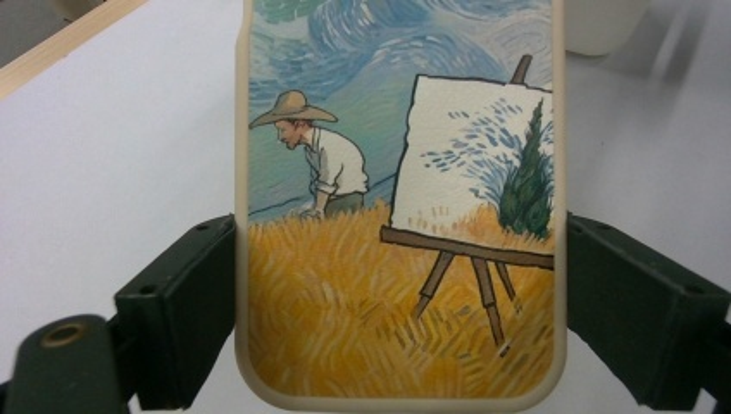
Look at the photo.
Operator: What distance separates pixel (383, 219) from the camera? Measure in millimeters.
Robot: 87mm.
Operator: From where this photo was taken, how far away is pixel (412, 244)? Measure in millimeters.
Robot: 86mm.
Operator: closest to cam between pixel (252, 87) and pixel (28, 326)?
Robot: Pixel (252, 87).
Operator: what depth is pixel (428, 107) at
Measure in millimeters.
Robot: 89mm.
Operator: Looking at this photo, what's the depth of pixel (516, 237)? Measure in millimeters.
Robot: 86mm.
